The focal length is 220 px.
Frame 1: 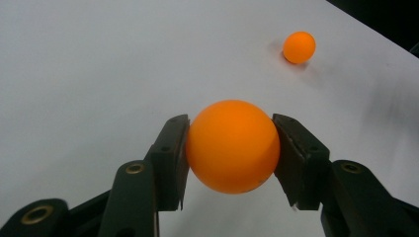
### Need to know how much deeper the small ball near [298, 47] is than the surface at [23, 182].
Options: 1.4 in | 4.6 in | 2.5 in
4.6 in

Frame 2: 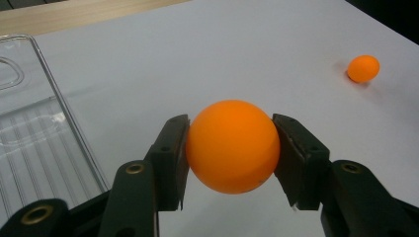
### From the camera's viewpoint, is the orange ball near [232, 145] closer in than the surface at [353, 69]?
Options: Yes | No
Yes

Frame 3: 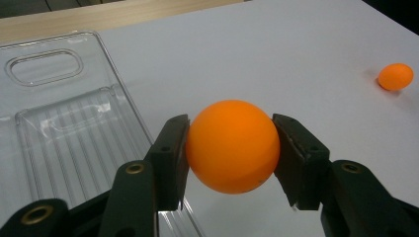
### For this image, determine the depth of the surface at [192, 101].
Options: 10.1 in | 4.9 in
10.1 in

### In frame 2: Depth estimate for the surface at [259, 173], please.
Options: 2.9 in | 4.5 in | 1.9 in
2.9 in

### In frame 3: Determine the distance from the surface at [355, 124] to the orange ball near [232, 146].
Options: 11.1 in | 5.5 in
11.1 in

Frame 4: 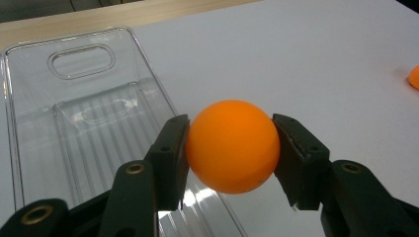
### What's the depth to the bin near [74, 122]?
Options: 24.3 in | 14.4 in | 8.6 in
8.6 in

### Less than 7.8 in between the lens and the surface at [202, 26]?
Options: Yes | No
No

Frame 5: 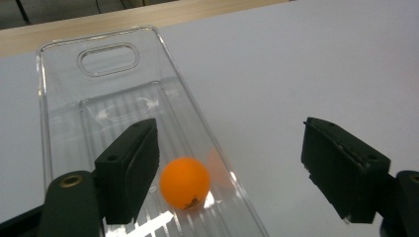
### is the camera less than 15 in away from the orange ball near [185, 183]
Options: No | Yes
Yes

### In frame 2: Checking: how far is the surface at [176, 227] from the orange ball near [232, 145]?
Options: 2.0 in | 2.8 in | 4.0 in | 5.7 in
5.7 in

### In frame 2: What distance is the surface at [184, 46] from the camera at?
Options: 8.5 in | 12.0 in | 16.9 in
12.0 in

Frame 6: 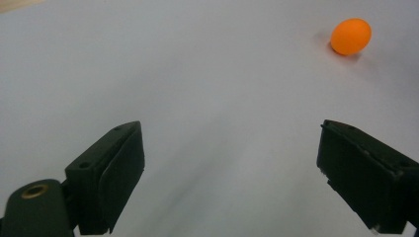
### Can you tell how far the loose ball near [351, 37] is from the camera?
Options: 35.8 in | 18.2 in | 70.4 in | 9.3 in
9.3 in

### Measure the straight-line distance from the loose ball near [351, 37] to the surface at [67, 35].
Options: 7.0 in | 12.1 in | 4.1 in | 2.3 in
12.1 in

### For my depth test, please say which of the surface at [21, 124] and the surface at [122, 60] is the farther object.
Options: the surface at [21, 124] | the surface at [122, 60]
the surface at [122, 60]

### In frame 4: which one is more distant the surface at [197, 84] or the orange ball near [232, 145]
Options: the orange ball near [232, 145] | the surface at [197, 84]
the surface at [197, 84]

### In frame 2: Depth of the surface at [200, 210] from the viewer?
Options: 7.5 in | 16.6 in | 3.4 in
7.5 in

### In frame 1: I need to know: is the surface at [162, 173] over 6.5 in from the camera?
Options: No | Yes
No

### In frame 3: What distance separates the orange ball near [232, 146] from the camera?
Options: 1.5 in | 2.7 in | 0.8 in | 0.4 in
2.7 in

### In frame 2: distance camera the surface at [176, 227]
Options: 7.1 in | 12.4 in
7.1 in

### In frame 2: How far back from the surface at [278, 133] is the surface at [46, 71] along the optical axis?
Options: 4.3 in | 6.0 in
6.0 in

